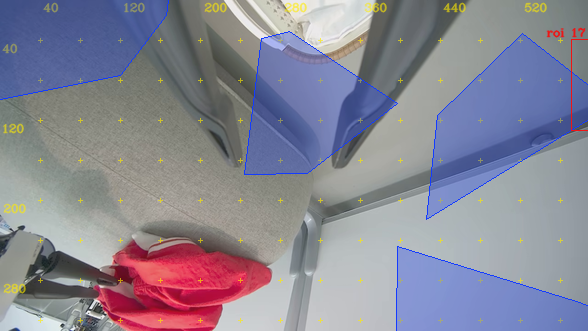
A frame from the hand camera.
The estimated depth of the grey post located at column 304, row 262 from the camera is 64.5cm.
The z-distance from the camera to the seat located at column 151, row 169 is 27.0cm.
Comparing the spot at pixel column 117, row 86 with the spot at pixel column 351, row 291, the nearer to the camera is the spot at pixel column 117, row 86.
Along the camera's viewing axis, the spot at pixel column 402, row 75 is 6.1cm out.
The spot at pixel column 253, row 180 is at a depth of 34.6cm.
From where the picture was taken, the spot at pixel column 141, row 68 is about 28.3cm away.
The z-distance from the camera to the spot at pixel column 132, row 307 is 27.6cm.
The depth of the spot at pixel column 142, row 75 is 28.1cm.
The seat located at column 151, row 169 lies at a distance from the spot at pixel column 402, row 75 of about 29.3cm.
